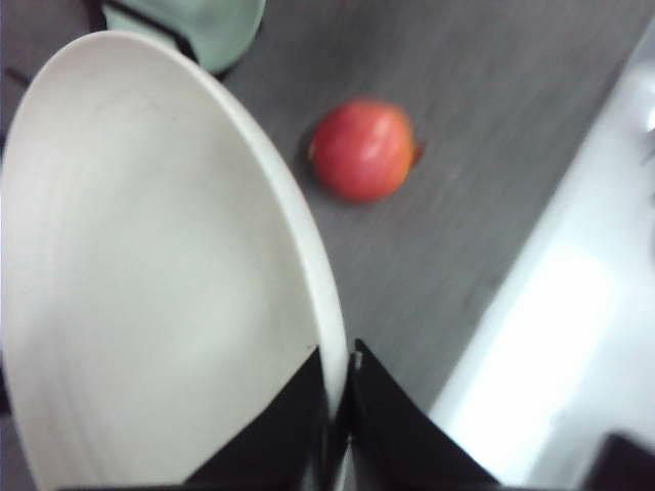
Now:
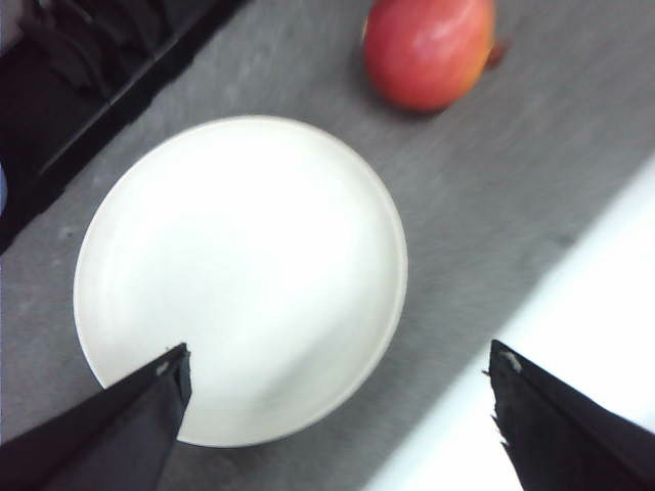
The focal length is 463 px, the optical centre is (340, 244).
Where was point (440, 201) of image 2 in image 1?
[395, 266]
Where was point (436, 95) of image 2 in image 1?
[378, 194]
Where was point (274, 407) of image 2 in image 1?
hidden
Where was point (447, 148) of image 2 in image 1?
[393, 223]
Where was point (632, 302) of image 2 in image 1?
[546, 320]
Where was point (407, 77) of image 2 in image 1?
[354, 186]
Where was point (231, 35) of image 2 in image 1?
hidden
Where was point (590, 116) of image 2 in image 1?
[495, 178]
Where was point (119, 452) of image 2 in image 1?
on the gripper
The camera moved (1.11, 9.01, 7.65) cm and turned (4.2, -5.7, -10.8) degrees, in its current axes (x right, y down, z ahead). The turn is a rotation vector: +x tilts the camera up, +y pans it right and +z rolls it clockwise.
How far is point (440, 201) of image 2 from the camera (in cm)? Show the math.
Match in image 1: (395, 266)
Lens distortion: small
Without the rotation = (395, 266) rotated by (-4.2, 5.7, 10.8) degrees = (434, 315)
Shift in y = 315 - 201 = 114 px
Pixels from centre = 315 - 244 = 71 px
Depth = (focal length · move down - pixels from centre · move ahead) / shift = (463 · 9.01 - 71 · 7.65) / 114 = (4171.63 - 543.15) / 114 = 3628.48 / 114 = 31.8 cm
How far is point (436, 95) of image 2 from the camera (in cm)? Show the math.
Match in image 1: (378, 194)
Lens distortion: small
Without the rotation = (378, 194) rotated by (-4.2, 5.7, 10.8) degrees = (430, 240)
Shift in y = 240 - 95 = 145 px
Pixels from centre = 240 - 244 = -4 px
Depth = (focal length · move down - pixels from centre · move ahead) / shift = (463 · 9.01 - (-4) · 7.65) / 145 = (4171.63 - (-30.6)) / 145 = 4202.23 / 145 = 29.0 cm
